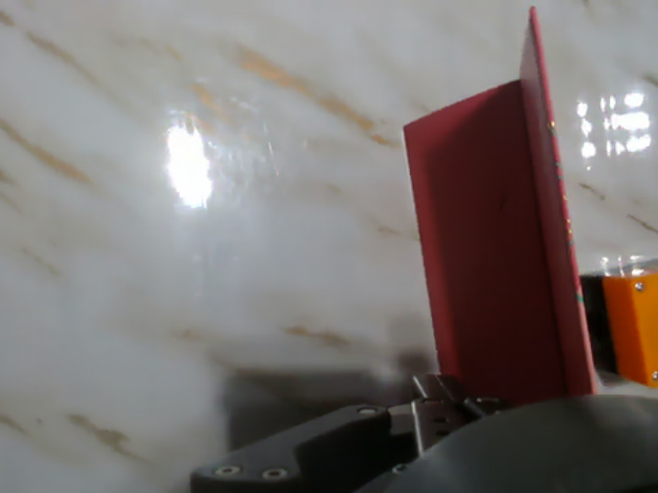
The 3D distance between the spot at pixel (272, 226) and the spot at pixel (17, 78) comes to 7.3 inches.
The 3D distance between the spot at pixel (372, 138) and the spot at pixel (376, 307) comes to 4.6 inches.
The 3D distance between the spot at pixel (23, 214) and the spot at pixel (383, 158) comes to 9.4 inches.
